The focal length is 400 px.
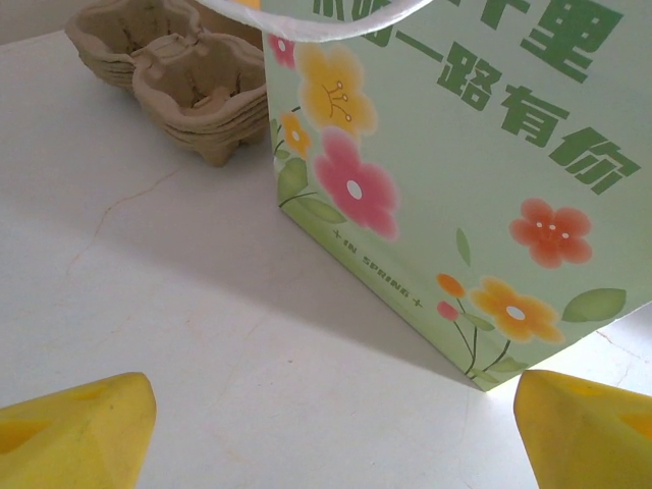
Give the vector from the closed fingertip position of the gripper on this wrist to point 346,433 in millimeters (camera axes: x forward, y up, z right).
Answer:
(152, -82, 11)

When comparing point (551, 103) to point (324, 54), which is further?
point (324, 54)

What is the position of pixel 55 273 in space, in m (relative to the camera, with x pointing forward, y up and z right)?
(0.298, -0.022, -0.203)

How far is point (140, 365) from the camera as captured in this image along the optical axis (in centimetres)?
26.4

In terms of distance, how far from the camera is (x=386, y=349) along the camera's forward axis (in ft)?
0.898

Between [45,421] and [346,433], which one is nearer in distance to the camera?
[45,421]

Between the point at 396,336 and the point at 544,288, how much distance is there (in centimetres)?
13.0

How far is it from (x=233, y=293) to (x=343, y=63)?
0.598 ft

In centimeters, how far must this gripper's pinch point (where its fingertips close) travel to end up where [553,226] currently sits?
10.2

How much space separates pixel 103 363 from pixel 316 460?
153 mm

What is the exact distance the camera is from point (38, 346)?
26.8 cm

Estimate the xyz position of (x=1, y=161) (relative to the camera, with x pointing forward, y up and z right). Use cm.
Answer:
(35.6, 7.4, -29.2)

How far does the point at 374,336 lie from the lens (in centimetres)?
27.9

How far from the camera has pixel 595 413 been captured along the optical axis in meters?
0.069

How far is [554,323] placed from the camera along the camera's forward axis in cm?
17.3

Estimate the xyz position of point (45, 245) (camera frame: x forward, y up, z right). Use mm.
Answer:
(311, -1, -221)

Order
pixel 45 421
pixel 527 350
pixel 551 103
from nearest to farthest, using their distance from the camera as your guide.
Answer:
pixel 45 421, pixel 551 103, pixel 527 350

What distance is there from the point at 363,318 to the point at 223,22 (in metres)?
0.349

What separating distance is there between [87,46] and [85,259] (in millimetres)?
186

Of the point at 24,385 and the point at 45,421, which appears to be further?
the point at 24,385

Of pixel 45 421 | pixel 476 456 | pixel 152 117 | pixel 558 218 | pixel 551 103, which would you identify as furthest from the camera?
pixel 152 117

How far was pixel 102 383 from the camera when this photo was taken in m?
0.085

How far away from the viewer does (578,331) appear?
166 mm

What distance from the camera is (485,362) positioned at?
238 mm

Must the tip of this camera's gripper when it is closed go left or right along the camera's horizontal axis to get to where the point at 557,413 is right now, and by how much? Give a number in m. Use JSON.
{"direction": "right", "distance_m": 0.044}

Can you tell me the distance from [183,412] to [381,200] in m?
0.178

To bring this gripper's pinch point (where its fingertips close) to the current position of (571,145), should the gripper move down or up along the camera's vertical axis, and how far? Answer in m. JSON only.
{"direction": "up", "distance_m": 0.065}
